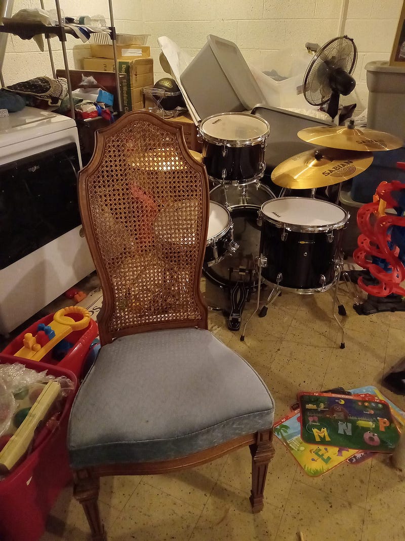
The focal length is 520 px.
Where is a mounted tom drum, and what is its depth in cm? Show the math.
Position in the image: (234, 147)
Edges: (231, 112), (237, 184)
Size in pixels = √((237 - 231)² + (184 - 112)²) = 72 px
Real size ≈ 32.1 cm
Distance from the camera = focal length · real size / size in pixels = 520 · 32.1 / 72 = 231.8 cm
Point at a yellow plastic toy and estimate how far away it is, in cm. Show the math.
Position in the image: (58, 330)
Edges: (16, 356), (87, 310)
Size in pixels = √((87 - 16)² + (356 - 310)²) = 85 px
Real size ≈ 32.9 cm
Distance from the camera = focal length · real size / size in pixels = 520 · 32.9 / 85 = 201.3 cm
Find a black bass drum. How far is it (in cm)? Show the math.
Position in the image: (242, 228)
Edges: (228, 286), (248, 184)
Size in pixels = √((248 - 228)² + (286 - 184)²) = 104 px
Real size ≈ 53.4 cm
Distance from the camera = focal length · real size / size in pixels = 520 · 53.4 / 104 = 267.0 cm
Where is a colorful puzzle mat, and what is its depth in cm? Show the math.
Position in the image: (348, 422)
Edges: (301, 412), (398, 433)
Size in pixels = √((398 - 301)² + (433 - 412)²) = 99 px
Real size ≈ 38.6 cm
Distance from the camera = focal length · real size / size in pixels = 520 · 38.6 / 99 = 202.7 cm
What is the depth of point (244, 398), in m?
1.512
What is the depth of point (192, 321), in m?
1.813
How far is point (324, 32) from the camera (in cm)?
327.2
